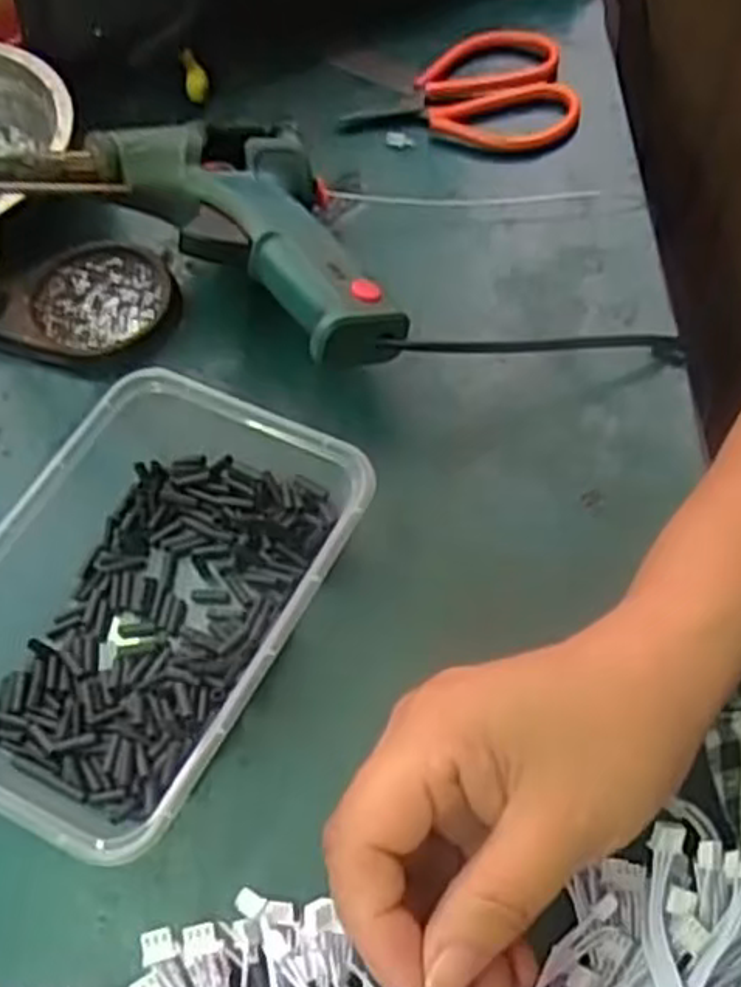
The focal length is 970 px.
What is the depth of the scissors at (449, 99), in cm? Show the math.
Edge pixels: (342, 119), (581, 119)
Real size parallel to the image plane: about 11.7 cm
Size in the image = 581 - 342 = 239 px
Distance from the camera = focal length * real size / size in the image = 970 * 11.7 / 239 = 47.5 cm
